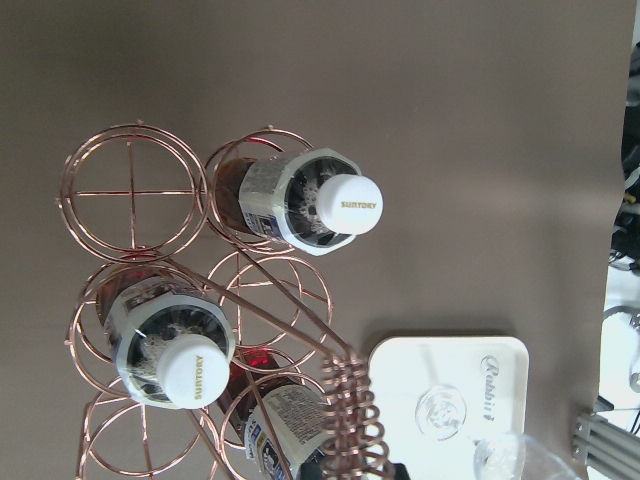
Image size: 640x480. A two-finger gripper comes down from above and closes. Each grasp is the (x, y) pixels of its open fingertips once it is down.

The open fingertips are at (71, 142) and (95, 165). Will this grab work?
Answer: Yes

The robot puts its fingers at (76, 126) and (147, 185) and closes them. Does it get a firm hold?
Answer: Yes

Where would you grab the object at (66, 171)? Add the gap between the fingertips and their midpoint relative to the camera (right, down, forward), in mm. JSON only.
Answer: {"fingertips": [[113, 176], [152, 163]], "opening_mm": 41, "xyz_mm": [-191, -74, 475]}

